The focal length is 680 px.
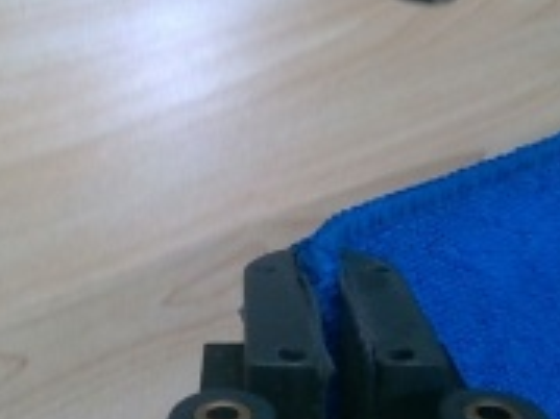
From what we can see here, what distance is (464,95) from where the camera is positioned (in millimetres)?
273

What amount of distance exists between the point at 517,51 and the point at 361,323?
0.251 meters

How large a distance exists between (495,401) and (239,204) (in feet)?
0.470

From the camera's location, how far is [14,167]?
19.8 centimetres

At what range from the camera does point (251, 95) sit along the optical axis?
244mm

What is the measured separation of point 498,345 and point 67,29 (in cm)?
19.1

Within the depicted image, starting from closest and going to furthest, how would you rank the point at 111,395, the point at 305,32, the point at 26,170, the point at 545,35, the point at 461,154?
the point at 111,395 → the point at 26,170 → the point at 461,154 → the point at 305,32 → the point at 545,35

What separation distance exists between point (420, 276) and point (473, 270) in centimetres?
1.3

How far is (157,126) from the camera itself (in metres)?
0.223

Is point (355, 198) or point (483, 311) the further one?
point (355, 198)

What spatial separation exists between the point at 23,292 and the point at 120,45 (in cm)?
11.2

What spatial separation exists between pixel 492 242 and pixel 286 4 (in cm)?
18.9

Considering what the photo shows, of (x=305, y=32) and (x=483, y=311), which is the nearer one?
(x=483, y=311)

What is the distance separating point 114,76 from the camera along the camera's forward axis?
0.771 feet

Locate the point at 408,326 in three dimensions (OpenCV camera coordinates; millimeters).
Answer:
(16, 14, 83)

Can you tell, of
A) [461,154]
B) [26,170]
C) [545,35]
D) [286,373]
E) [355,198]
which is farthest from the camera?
[545,35]

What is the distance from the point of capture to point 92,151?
20.9 cm

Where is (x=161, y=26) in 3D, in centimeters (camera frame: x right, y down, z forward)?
(-4.5, -6.9, 26.1)

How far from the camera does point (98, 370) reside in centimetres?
16.0

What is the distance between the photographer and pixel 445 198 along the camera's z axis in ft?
0.405

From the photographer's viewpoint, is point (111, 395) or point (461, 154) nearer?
point (111, 395)

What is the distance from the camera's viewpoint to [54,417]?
0.493 ft

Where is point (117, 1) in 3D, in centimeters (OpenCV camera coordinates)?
(-6.3, -8.0, 26.5)
